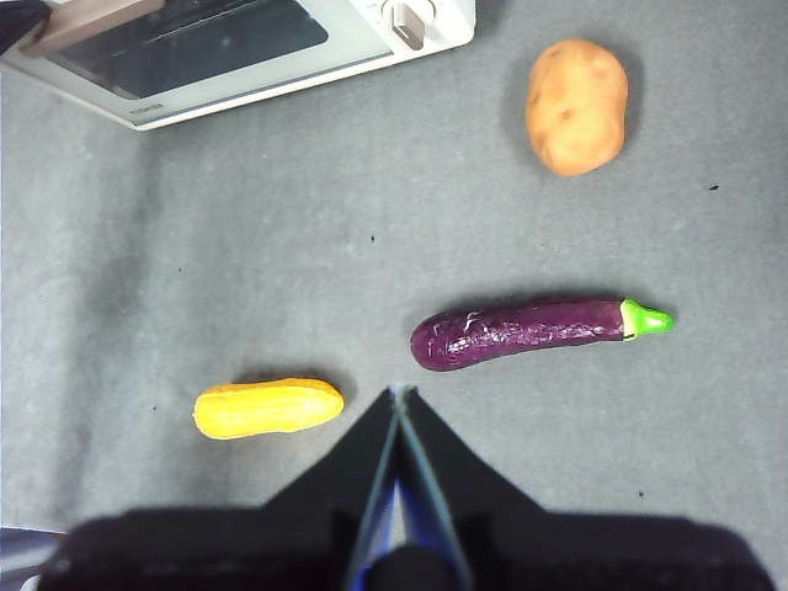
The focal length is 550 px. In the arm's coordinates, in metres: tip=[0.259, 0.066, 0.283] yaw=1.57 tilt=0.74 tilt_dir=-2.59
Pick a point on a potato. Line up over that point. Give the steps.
Potato: pixel (579, 89)
Going straight down, the gripper lands at: (574, 422)
Offset right in the image ≈ 0.024 m
Offset up in the image ≈ 0.204 m
Image right, in the arm's axes = (cos(yaw), sin(yaw)) = (cos(1.57), sin(1.57)) = (0.001, 1.000)
Image up, in the arm's axes = (-sin(yaw), cos(yaw)) = (-1.000, 0.001)
Move = offset right × image right + offset up × image up = 0.024 × (0.001, 1.000) + 0.204 × (-1.000, 0.001) = (-0.204, 0.024) m
Goal = tip + move = (0.259, 0.066) + (-0.204, 0.024) = (0.055, 0.090) m
Length of the move = √((-0.204)² + 0.024²) = 0.205 m
Lined up before moving (within 0.02 m)? 0.205 ≥ 0.02, so no
